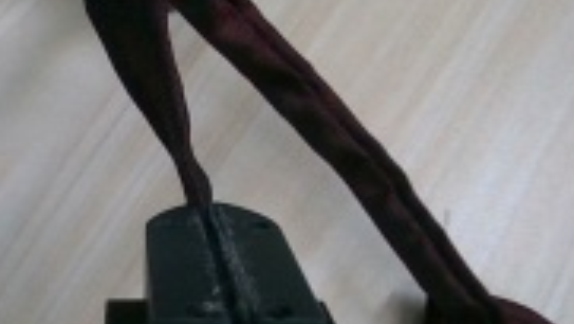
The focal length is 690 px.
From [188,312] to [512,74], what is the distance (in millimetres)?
191

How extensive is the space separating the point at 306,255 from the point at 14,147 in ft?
0.295

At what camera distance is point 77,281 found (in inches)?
7.13

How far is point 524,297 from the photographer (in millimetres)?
221

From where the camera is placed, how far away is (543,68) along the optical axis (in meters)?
0.251

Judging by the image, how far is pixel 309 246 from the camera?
0.676 ft

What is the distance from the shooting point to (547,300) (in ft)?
0.733

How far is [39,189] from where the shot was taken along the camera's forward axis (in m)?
0.186

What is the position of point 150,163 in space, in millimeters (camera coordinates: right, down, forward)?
(-40, 0, 198)

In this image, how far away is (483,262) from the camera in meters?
0.221

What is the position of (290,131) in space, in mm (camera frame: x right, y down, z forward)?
(0, -9, 216)

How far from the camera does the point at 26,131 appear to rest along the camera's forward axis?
0.623 ft

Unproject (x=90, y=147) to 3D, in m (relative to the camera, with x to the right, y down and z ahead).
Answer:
(-0.057, -0.004, 0.194)

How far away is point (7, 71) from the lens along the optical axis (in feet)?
0.636

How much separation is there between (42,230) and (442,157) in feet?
0.409
